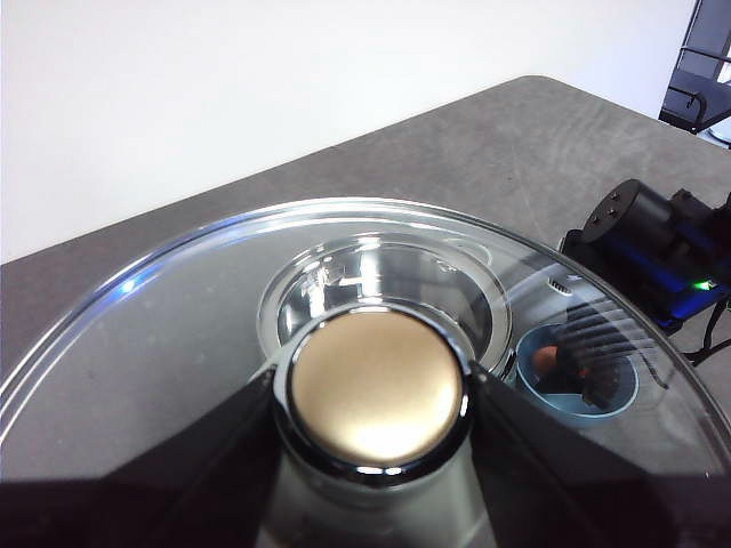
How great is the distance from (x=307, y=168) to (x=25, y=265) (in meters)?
0.470

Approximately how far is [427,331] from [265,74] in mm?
836

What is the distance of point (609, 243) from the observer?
403 mm

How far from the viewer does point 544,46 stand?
1.192 m

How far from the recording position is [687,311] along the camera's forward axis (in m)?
0.396

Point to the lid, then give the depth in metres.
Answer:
[150,344], 0.181 metres

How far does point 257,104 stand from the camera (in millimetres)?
876

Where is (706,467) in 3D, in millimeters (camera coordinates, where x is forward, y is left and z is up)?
(153, -98, -57)

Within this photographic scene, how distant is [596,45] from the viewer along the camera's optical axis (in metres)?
1.298

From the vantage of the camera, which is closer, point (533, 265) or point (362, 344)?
point (362, 344)

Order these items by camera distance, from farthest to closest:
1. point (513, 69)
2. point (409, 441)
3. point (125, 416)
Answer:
1. point (513, 69)
2. point (125, 416)
3. point (409, 441)

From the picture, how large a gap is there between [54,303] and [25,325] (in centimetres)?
4.6

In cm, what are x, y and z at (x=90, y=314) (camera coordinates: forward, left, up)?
(17.3, 9.4, -1.3)

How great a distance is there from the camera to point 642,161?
2.925 ft

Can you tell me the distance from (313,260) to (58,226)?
76.1 centimetres

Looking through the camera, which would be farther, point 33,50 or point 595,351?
point 33,50

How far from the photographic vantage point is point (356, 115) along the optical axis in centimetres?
100.6

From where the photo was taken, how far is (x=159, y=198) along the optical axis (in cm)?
87.1
